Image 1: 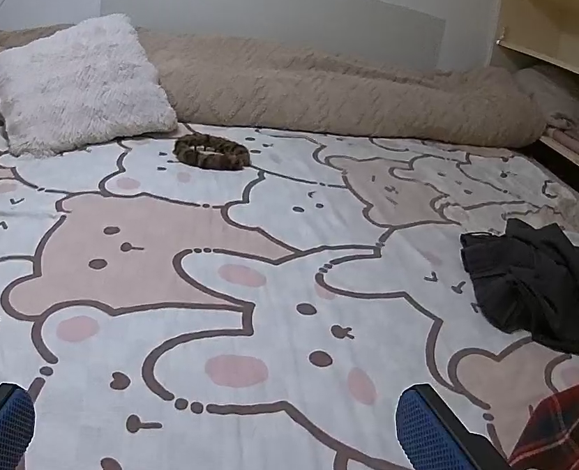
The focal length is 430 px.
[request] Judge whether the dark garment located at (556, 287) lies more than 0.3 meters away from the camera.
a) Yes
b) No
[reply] a)
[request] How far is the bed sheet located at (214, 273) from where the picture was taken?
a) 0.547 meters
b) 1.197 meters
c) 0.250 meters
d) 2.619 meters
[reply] a)
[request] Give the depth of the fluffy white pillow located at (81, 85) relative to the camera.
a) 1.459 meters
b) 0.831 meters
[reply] b)
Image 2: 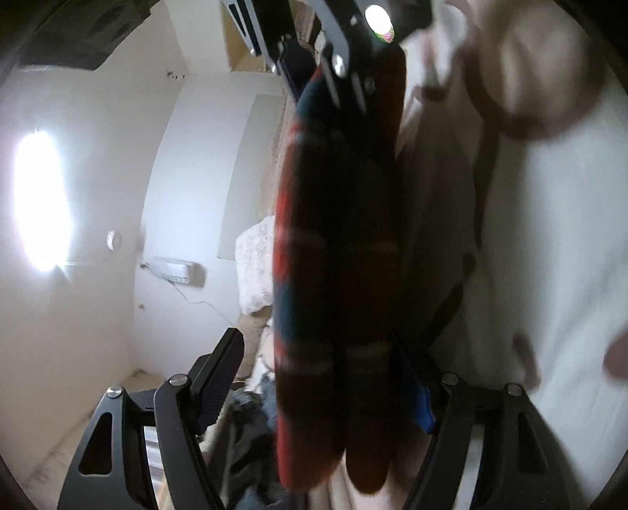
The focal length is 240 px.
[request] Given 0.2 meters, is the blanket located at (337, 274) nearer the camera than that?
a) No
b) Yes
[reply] b)
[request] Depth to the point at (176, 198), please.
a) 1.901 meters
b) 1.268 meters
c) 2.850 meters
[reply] b)
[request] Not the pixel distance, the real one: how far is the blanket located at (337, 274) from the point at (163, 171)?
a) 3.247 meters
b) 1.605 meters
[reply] b)
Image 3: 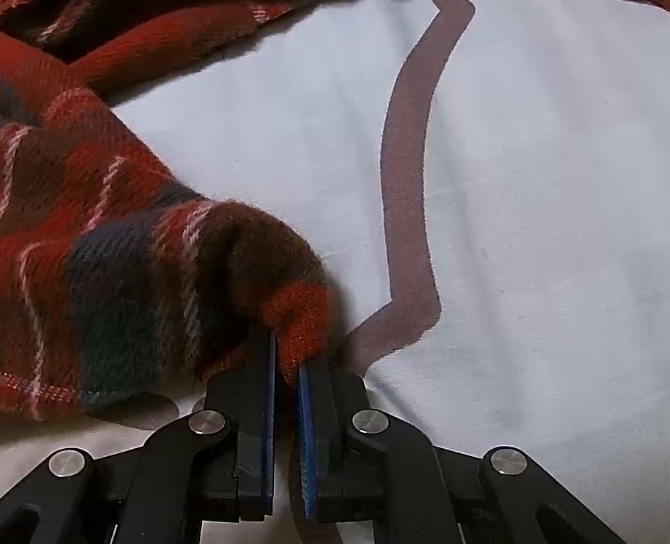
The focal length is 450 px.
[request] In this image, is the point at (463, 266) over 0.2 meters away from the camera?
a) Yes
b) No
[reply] b)
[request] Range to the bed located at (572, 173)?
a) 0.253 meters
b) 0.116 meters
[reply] b)
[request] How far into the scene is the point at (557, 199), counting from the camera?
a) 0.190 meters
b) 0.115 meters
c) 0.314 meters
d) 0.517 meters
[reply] b)
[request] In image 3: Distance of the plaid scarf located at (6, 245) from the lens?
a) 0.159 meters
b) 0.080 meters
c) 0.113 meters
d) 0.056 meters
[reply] c)
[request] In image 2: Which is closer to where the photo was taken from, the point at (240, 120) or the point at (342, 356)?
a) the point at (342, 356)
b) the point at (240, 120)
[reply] a)
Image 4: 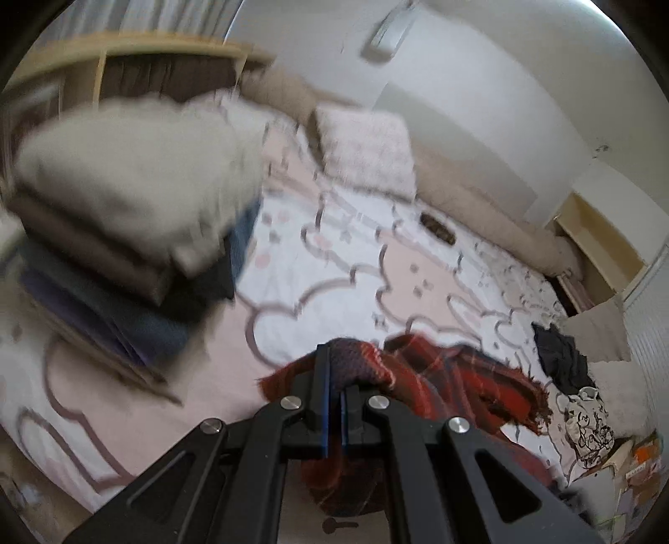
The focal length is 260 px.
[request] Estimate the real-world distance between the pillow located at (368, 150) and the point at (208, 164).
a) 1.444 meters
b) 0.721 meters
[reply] b)
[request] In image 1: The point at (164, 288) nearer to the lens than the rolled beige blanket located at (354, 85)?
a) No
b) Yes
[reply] b)
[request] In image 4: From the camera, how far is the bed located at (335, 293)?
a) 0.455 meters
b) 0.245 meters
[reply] a)
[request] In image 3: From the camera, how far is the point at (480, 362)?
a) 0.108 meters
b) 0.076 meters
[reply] a)
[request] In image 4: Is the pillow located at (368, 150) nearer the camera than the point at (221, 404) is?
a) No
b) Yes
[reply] a)
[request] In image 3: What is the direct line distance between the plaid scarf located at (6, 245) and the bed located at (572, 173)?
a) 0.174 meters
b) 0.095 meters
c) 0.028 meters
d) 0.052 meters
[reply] a)
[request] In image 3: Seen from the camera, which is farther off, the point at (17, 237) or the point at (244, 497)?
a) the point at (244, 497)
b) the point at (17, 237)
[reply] b)
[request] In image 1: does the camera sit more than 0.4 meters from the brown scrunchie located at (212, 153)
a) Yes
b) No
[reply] a)
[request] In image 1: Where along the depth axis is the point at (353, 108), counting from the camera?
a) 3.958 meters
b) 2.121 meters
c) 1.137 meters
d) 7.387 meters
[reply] c)
